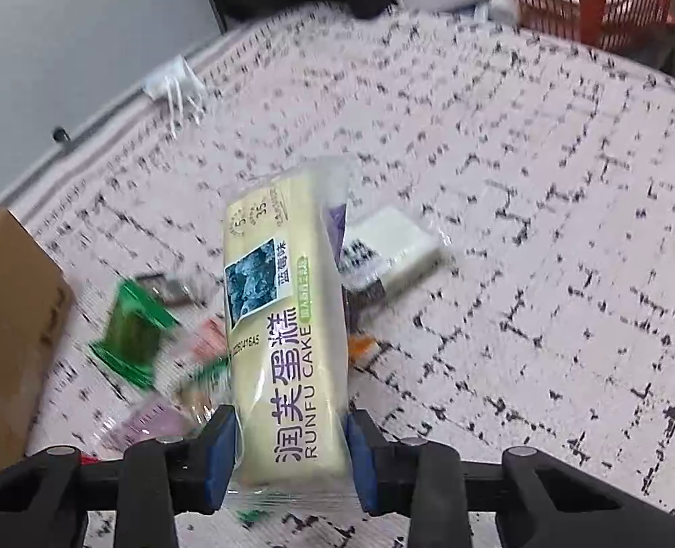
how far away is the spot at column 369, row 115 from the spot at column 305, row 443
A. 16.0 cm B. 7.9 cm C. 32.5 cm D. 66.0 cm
C.

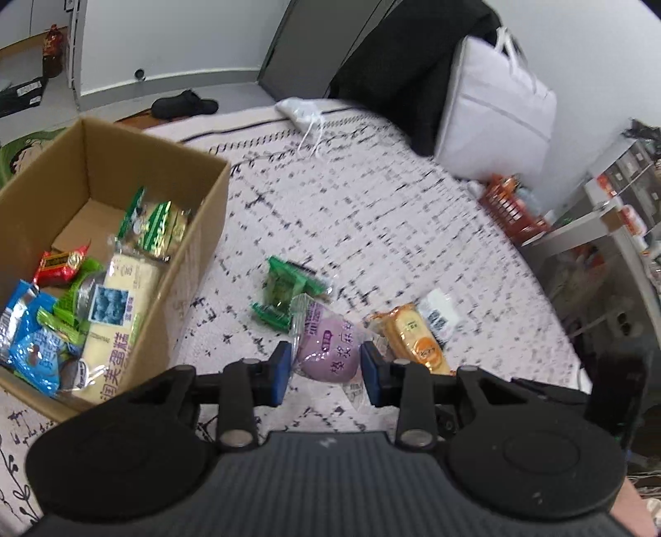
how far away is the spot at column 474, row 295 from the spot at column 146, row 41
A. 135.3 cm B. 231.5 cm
A.

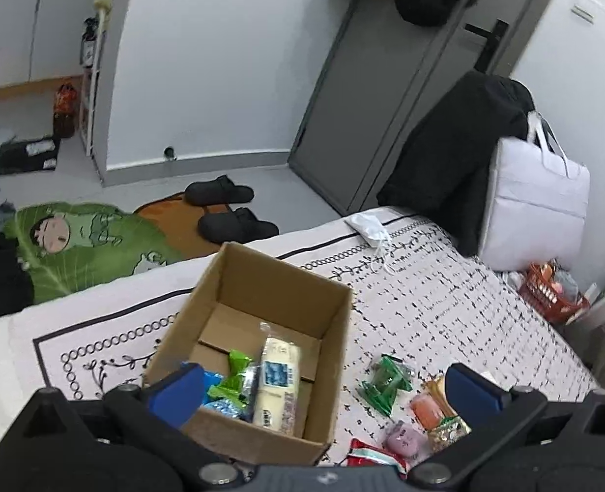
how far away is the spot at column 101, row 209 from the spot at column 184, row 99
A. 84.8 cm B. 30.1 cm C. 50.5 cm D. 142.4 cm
C.

